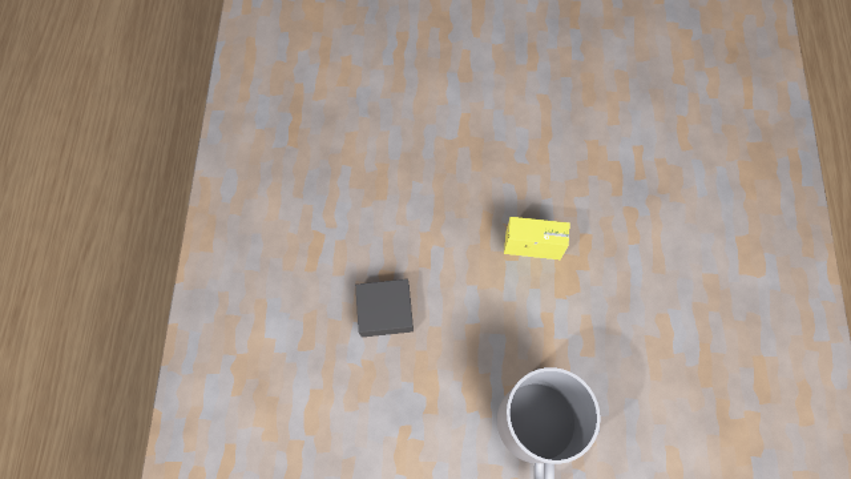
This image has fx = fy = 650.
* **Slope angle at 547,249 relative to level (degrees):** 89 deg
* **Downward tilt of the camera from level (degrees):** 71 deg
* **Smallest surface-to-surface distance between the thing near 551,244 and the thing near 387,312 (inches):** 4.7 inches
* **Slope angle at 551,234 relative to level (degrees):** 0 deg
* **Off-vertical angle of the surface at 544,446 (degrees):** 90 deg
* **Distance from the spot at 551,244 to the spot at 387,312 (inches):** 7.7 inches
